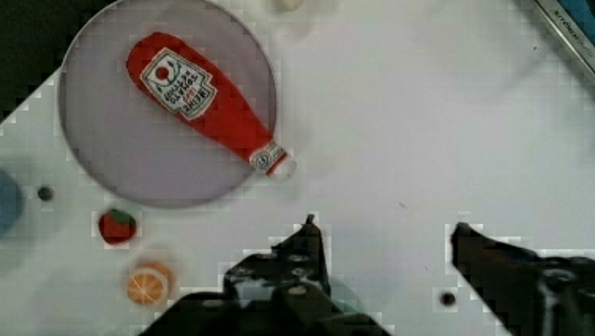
<question>Checking: how far is the pale lilac plate at (119, 145) from my camera right now? Use a full sentence.</question>
<answer>Measured from the camera, the pale lilac plate at (119, 145) is 56.7 centimetres away.</answer>
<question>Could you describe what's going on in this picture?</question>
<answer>A black robot gripper reaches in from the bottom and right over a white tabletop. To the left, a red ketchup bottle lies on a pale purplish plate, with a small toy strawberry and a toy orange nearby. Parts of other objects, including something blue, show at the edges.</answer>
<question>What is the direct line distance between the pale lilac plate at (119, 145) and point (43, 270)? Use a full sentence.</question>
<answer>The straight-line distance between the pale lilac plate at (119, 145) and point (43, 270) is 17.2 centimetres.</answer>
<question>How far into the scene is point (169, 131), counting from the camera? Use a full sentence.</question>
<answer>Relative to the camera, point (169, 131) sits at a depth of 56.8 centimetres.</answer>
<question>How far does point (286, 76) lie from the point of view of this shot? Tell me briefly.</question>
<answer>From the lens, point (286, 76) is about 57.4 centimetres away.</answer>
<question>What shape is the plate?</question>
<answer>Round</answer>
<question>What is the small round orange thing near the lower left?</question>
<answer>A toy orange, cut side showing</answer>
